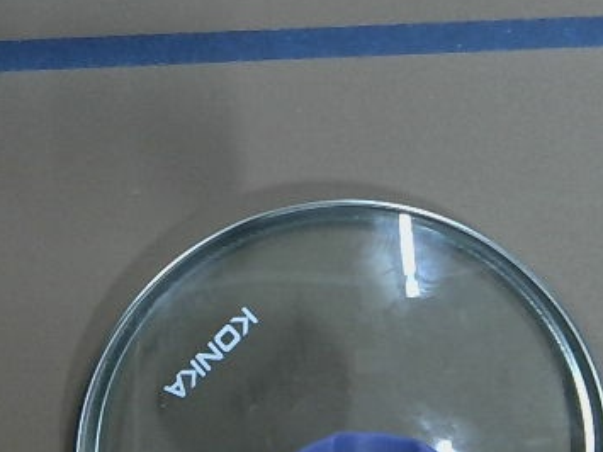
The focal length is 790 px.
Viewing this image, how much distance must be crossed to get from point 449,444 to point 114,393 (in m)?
0.11

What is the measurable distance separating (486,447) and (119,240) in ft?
0.46

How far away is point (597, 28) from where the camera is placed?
254 millimetres

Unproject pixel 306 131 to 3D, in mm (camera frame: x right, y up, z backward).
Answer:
(2, 30, -254)

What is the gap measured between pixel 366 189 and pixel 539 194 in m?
0.06

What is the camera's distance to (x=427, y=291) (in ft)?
0.86

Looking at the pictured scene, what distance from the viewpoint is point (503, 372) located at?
266 mm

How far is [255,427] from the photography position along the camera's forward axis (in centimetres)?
26.5

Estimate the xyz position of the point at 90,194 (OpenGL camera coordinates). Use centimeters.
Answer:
(-6.8, 1.0, -25.3)

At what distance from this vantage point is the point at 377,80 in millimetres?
253

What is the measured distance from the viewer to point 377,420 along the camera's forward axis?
0.27 m

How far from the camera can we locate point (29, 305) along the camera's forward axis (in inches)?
10.11

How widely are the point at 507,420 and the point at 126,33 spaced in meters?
0.18

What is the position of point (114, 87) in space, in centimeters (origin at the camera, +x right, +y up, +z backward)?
(-6.0, 4.4, -24.9)

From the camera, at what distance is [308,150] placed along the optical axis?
0.25 metres

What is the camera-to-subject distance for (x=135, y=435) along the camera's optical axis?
263mm

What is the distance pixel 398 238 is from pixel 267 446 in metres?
0.08

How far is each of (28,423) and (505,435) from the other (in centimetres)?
15.7
